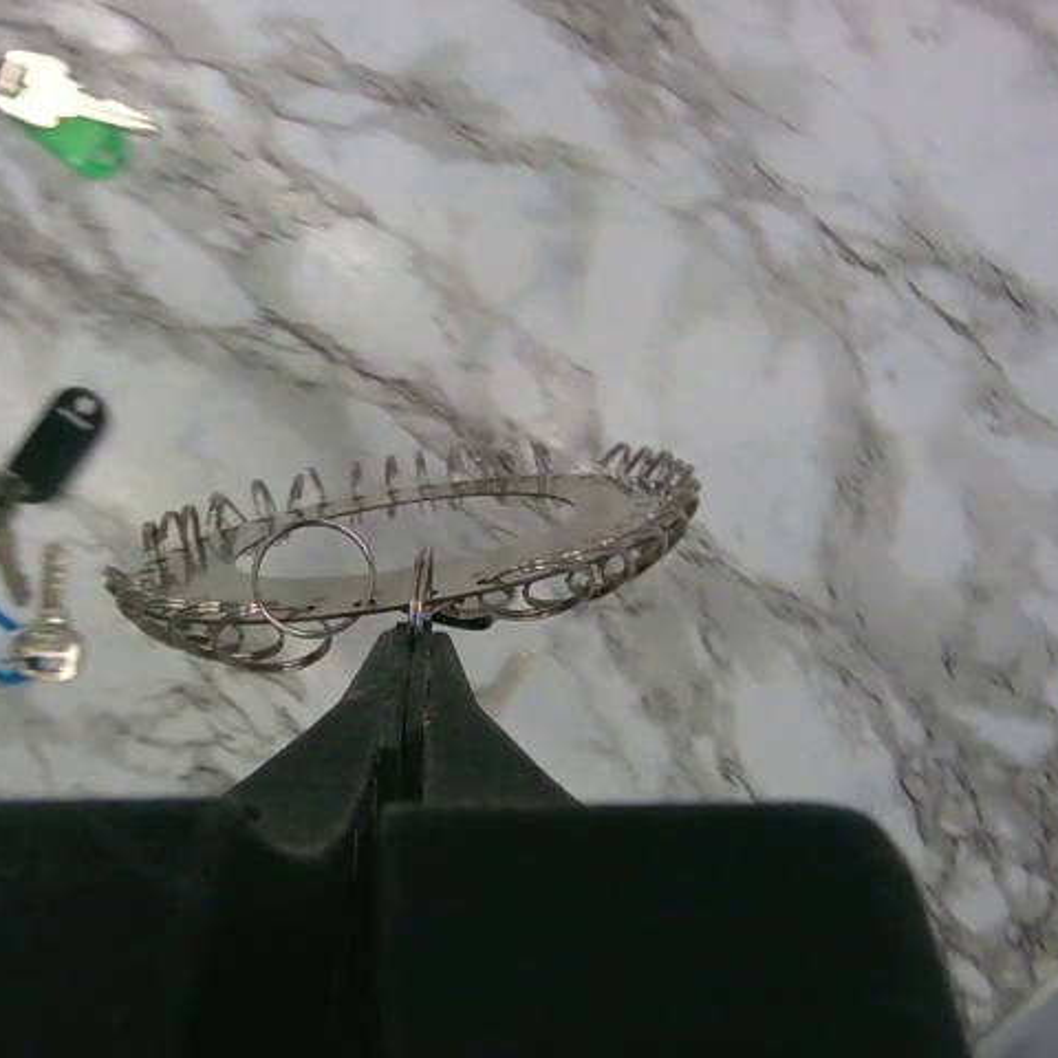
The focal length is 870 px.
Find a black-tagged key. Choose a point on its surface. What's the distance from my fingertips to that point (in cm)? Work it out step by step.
Where the fingertips would meet: at (417, 648), depth: about 14.9 cm
Black-tagged key: at (67, 430), depth: about 32.1 cm
Ahead = object depth - fingertip depth = 32.1 - 14.9 = 17.2 cm
Right of the fingertips: about -13.8 cm
Down from the fingertips: about -5.8 cm
Total distance = sqrt(ahead^2 + right^2 + down^2) = sqrt(17.2^2 + (-13.8)^2 + (-5.8)^2) = 22.8 cm
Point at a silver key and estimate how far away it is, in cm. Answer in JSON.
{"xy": [38, 89], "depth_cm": 30.9}
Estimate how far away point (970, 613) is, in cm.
33.1
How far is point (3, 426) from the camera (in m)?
0.33
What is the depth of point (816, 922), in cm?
3.1
